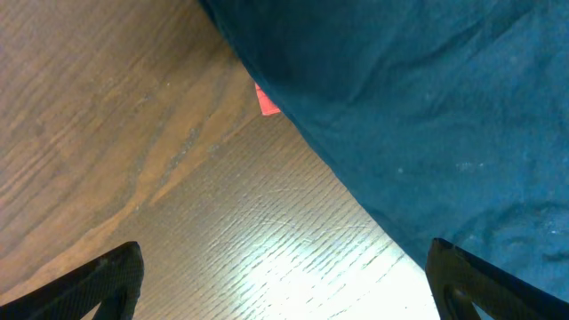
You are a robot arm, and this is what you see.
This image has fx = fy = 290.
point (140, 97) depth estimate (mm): 215
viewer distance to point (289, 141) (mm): 215
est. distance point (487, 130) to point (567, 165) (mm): 65
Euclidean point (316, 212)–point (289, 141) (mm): 58
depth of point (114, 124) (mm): 218
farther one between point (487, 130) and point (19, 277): point (19, 277)
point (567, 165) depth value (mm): 207
